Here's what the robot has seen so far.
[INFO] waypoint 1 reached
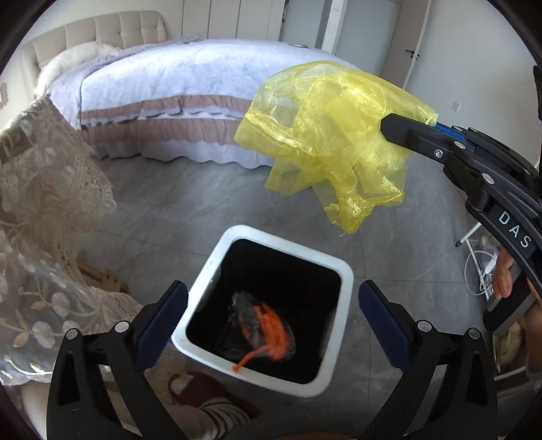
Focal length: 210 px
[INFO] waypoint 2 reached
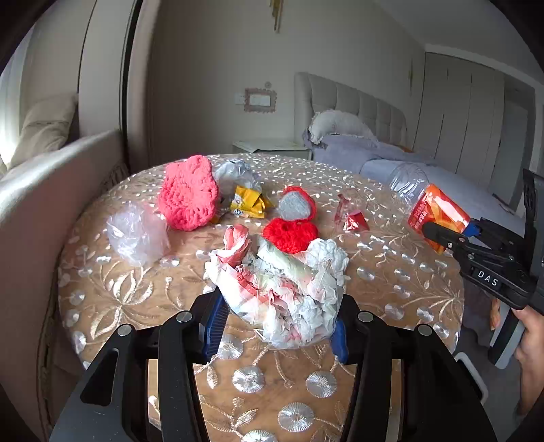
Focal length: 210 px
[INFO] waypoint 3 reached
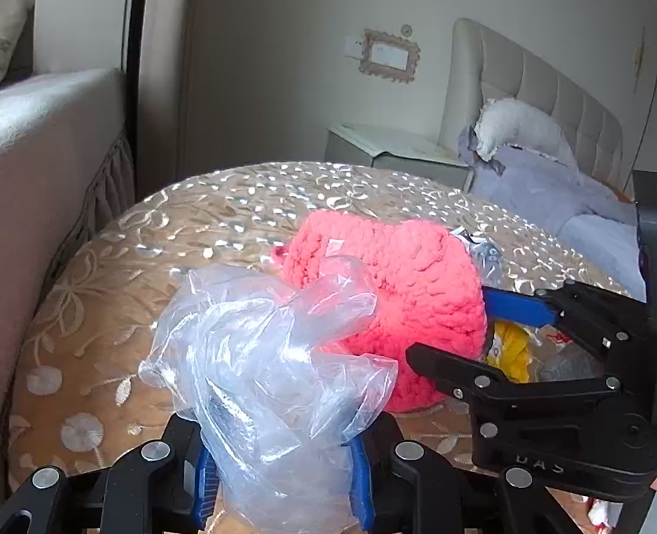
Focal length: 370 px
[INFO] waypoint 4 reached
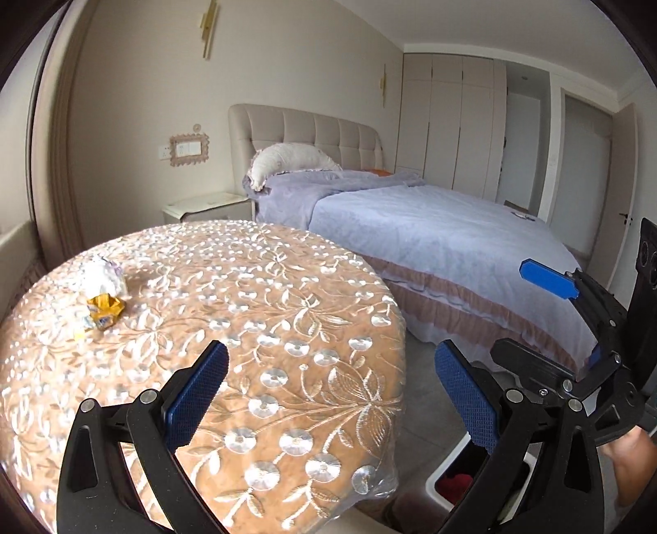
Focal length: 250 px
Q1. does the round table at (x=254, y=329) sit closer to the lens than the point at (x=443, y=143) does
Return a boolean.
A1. True

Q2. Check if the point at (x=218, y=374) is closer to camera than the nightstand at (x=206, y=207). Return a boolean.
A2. True

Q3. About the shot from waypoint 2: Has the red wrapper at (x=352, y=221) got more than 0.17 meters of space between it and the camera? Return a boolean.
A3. True

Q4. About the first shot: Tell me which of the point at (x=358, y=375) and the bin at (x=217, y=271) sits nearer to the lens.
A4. The bin at (x=217, y=271).

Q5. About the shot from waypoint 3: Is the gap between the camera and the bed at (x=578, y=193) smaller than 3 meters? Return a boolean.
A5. True

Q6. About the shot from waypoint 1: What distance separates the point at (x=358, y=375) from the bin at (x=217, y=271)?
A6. 0.484 meters.

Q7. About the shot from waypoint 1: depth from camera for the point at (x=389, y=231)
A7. 0.756 meters.

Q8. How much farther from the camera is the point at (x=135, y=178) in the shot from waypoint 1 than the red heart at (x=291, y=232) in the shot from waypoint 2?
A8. 0.503 meters.

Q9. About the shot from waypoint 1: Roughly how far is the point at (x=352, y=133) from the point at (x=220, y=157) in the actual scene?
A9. 0.796 meters.

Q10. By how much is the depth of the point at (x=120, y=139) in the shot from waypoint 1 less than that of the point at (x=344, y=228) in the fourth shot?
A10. 0.366 meters.

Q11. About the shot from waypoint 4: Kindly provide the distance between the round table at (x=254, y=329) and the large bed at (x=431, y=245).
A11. 0.774 meters.

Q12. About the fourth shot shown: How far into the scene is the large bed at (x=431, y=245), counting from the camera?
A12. 0.877 meters.

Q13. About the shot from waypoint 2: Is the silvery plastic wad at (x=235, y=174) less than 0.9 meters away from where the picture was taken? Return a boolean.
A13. True

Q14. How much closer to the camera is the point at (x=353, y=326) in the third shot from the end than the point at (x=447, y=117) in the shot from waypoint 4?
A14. 2.551 meters.

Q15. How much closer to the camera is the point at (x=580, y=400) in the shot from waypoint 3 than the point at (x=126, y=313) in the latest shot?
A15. 0.145 meters.

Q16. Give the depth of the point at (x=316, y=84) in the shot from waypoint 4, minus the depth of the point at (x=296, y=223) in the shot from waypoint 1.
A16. 1.052 meters.

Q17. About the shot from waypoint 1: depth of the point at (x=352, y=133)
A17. 0.097 meters.

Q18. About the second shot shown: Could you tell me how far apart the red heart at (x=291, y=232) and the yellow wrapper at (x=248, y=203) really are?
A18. 0.090 meters.

